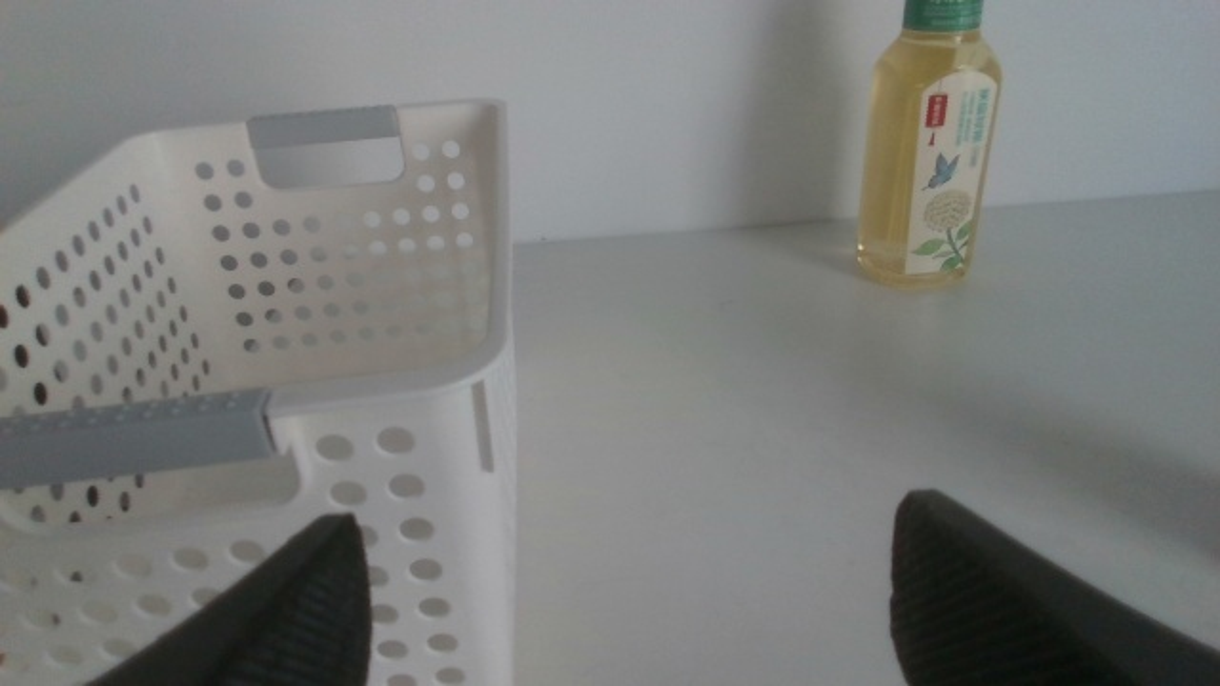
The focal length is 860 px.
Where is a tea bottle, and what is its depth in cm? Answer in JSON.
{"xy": [931, 155], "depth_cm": 48.1}
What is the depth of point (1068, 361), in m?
0.44
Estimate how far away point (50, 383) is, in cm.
33.1
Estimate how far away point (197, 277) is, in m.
0.44
